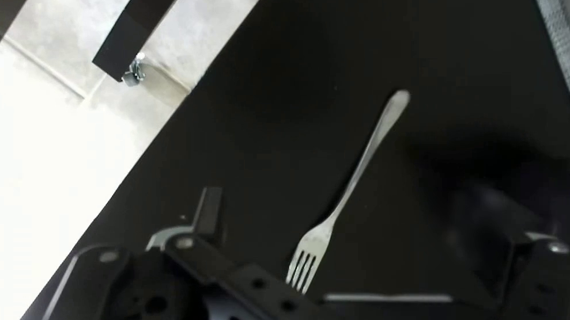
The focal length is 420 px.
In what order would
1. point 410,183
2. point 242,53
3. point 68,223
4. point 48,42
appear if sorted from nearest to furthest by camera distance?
point 242,53 → point 410,183 → point 48,42 → point 68,223

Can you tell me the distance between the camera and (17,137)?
41.30 inches

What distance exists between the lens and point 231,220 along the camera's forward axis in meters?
0.329

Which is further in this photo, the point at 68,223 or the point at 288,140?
the point at 68,223

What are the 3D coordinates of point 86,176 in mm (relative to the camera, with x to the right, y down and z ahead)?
(-530, 44, 1093)

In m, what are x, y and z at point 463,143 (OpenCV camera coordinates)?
(0.132, -0.012, 0.326)

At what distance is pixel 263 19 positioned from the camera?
290 millimetres

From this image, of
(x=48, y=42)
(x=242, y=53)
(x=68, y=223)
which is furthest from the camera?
(x=68, y=223)

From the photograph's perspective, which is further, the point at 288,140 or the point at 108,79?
the point at 108,79

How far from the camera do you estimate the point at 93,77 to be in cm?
101.4

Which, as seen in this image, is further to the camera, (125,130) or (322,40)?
(125,130)

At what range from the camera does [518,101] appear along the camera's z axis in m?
0.320

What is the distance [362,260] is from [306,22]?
0.190 metres

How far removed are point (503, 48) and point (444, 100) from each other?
0.172 ft

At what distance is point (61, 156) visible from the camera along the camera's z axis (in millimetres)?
1073

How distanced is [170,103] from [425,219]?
0.823 meters

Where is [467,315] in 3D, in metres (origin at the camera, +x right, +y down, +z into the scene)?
(0.039, 0.034, 0.095)

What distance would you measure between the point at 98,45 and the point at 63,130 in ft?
0.789

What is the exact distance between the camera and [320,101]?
0.309 m

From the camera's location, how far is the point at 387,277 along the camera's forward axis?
0.353 meters

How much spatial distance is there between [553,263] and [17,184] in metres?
1.256

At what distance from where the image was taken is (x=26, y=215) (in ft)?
3.673

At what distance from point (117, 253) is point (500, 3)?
0.301 m
